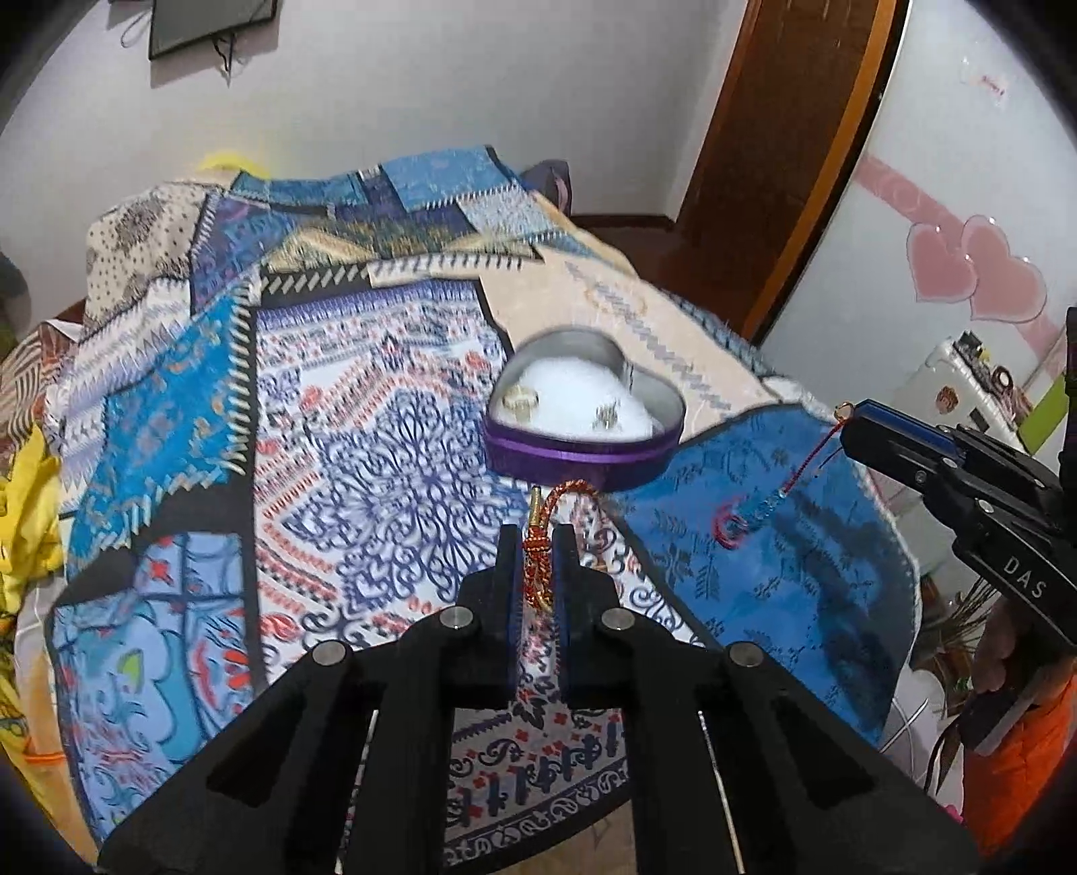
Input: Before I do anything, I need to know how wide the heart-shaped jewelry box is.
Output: approx. 3.7 in
